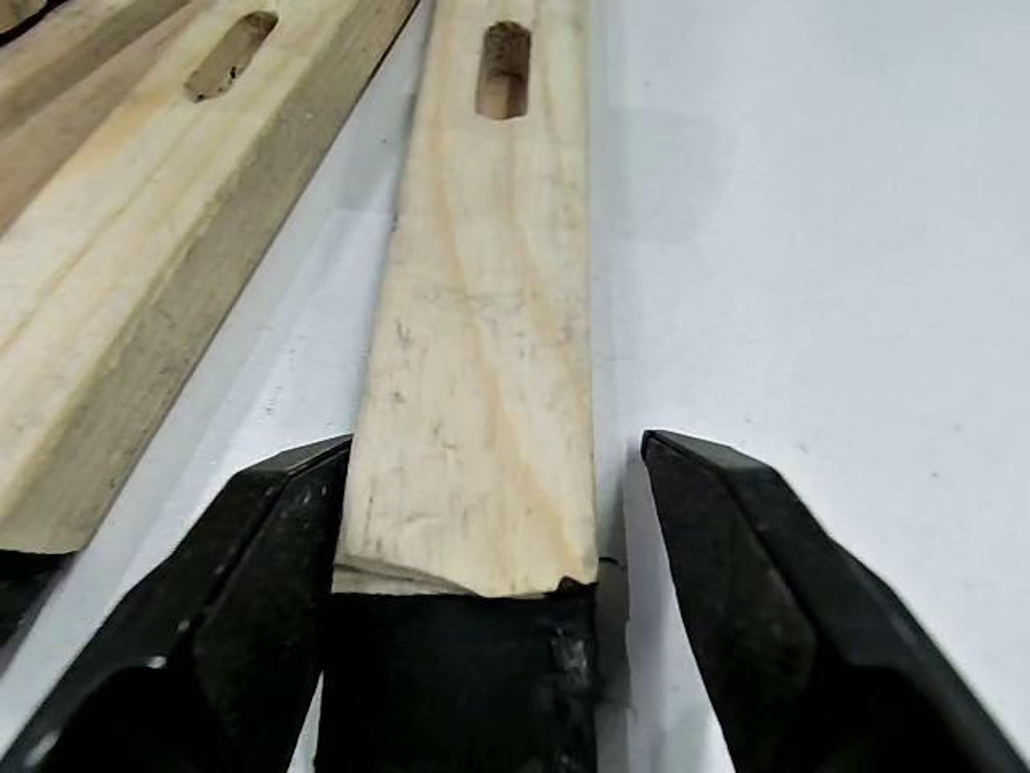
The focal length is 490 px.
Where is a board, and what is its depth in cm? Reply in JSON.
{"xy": [470, 479], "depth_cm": 7.8}
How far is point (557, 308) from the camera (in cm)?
9.7
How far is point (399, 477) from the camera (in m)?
0.078
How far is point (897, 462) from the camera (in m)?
0.103
